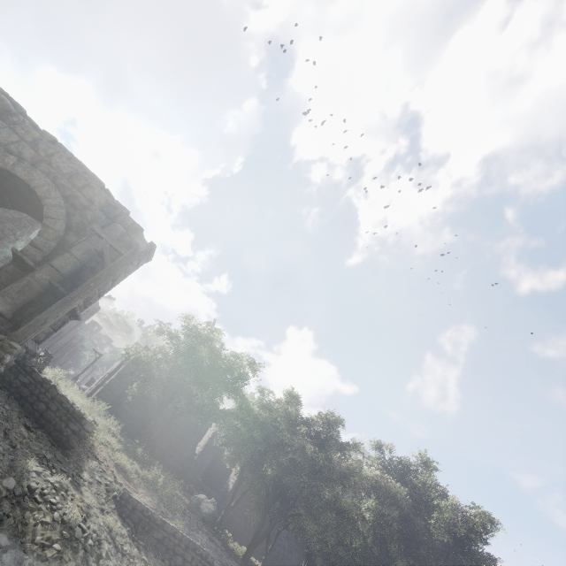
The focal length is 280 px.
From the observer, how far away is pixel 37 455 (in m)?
6.95

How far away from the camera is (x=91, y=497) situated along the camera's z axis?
698 centimetres

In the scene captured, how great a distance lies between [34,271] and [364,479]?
1778 cm

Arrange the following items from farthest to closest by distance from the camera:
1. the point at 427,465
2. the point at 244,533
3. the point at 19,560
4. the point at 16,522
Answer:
the point at 244,533 → the point at 427,465 → the point at 16,522 → the point at 19,560

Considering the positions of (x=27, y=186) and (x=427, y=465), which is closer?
(x=27, y=186)

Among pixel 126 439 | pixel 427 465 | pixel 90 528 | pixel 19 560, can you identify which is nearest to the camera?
pixel 19 560

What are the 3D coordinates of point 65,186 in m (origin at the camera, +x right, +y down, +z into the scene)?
(-7.77, -3.46, 10.12)

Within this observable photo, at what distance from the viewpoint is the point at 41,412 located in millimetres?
8031

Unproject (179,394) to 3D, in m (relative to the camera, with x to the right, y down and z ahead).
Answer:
(-6.34, 6.83, 17.27)

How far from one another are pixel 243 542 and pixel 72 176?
105 ft

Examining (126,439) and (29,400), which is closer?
(29,400)

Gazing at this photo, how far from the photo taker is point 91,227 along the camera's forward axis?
841 centimetres

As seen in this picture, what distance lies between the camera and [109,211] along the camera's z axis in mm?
10602

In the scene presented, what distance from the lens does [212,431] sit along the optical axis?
26578 mm

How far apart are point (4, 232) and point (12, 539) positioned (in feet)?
63.0

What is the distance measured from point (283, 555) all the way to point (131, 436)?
19.7m

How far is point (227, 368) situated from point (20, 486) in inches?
570

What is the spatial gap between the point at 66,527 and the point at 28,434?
2839 millimetres

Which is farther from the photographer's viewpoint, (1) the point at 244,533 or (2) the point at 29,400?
(1) the point at 244,533

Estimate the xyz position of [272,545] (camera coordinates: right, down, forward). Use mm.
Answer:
(-761, 19632, 21188)

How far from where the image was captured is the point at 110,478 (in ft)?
29.0

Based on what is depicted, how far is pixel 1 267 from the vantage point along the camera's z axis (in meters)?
8.49

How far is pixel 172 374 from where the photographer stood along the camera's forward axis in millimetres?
17234
